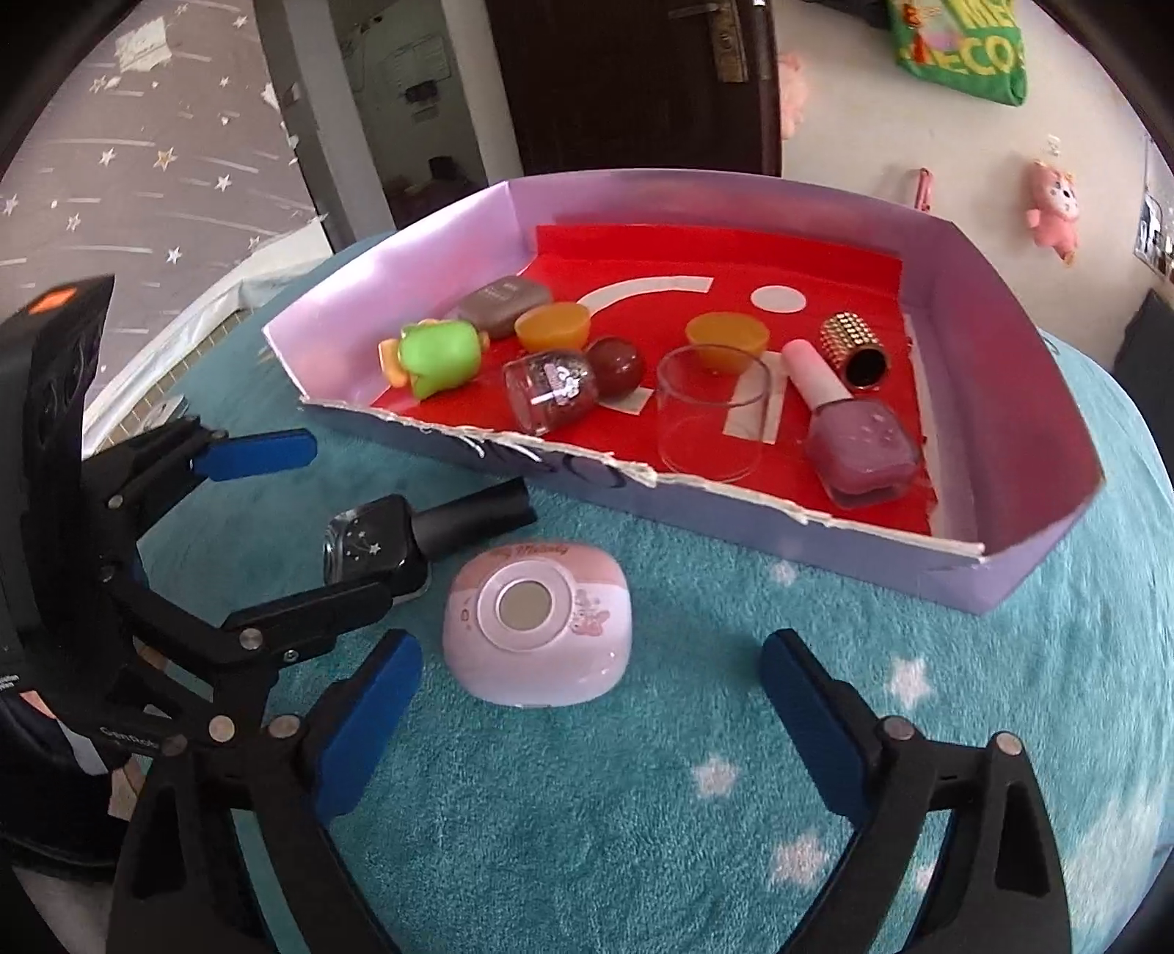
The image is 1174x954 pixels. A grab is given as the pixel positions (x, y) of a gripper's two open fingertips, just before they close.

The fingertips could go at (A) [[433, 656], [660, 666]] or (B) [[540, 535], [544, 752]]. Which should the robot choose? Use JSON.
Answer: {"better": "A", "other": "blocked"}

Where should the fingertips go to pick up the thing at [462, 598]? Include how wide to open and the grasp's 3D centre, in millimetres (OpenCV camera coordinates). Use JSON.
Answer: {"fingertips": [[434, 639], [662, 622]], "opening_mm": 67, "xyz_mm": [-13, 35, 121]}

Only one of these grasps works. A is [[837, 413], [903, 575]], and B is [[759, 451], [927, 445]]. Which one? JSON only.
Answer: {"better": "B", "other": "finger_hits_object"}

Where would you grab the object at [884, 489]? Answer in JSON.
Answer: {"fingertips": [[748, 451], [916, 426]]}

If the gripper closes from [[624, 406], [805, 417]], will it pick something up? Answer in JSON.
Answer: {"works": true}

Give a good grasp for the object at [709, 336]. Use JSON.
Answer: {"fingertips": [[636, 424], [785, 341]]}

